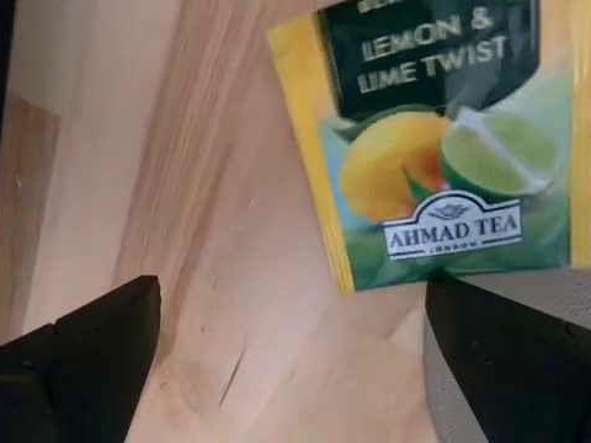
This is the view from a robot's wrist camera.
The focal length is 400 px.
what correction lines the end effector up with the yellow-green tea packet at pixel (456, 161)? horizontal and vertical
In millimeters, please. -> right by 35 and up by 38
